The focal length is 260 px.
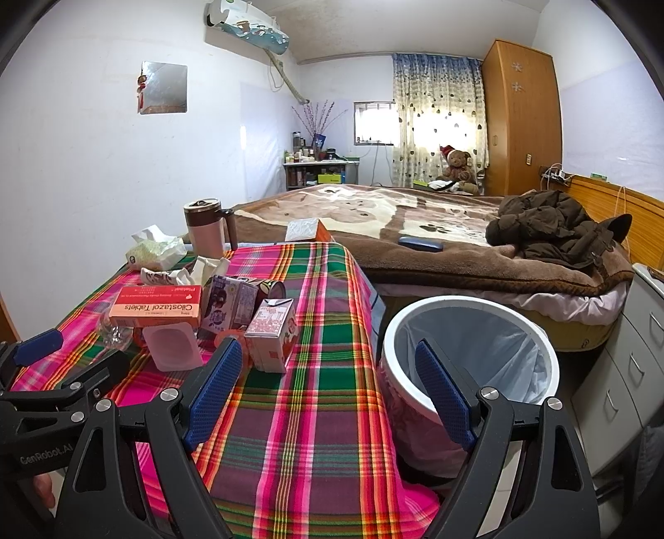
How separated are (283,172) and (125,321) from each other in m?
2.636

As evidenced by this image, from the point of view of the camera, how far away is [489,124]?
1801 mm

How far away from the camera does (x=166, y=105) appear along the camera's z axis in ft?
3.672

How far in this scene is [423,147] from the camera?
230.6 centimetres

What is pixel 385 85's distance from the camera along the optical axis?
2.176m

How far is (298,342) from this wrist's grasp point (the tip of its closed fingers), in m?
0.181

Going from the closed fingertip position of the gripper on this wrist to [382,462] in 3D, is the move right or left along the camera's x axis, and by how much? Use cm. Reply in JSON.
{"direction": "right", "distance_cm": 4.4}

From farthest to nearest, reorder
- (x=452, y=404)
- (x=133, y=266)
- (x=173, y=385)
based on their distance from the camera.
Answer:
1. (x=133, y=266)
2. (x=173, y=385)
3. (x=452, y=404)

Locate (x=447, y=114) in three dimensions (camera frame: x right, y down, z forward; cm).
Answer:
(127.5, -168.1, 205.1)

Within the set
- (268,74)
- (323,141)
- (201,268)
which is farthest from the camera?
(323,141)

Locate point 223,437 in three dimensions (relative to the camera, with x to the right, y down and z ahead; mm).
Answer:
(-89, 141, 177)

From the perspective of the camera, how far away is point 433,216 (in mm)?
1143

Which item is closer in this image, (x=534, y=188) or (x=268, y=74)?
(x=534, y=188)

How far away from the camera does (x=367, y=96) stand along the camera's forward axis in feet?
7.595

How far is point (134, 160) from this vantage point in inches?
41.56

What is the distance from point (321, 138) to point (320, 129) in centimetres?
11.1

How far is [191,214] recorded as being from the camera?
473mm

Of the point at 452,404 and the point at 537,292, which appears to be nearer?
the point at 452,404

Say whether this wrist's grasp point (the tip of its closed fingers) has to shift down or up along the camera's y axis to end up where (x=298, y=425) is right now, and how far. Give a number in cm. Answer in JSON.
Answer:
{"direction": "down", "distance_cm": 9.3}

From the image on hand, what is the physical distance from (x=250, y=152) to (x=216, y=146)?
1.402 ft

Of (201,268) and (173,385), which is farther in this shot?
(201,268)

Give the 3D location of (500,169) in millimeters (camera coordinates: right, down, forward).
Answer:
(1491, -906, 1665)

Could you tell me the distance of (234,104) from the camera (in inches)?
66.00

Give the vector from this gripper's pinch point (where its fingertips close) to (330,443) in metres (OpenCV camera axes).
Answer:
(0.003, 0.100, 0.048)

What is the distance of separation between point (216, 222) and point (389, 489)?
536 millimetres

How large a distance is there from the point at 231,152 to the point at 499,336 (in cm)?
211.1

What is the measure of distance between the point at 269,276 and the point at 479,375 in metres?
0.405
